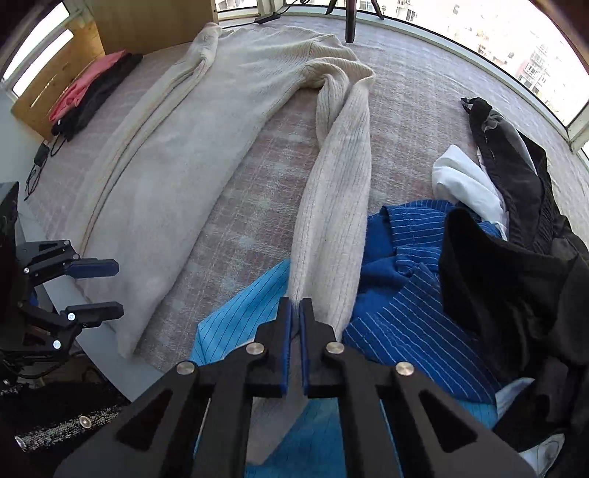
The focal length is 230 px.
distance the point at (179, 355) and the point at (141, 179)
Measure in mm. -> 188
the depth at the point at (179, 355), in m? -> 0.157
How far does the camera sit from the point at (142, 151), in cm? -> 21.6
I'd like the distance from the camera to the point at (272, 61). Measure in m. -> 0.252
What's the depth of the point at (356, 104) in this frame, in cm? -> 18.7
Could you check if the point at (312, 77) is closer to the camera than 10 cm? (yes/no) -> no
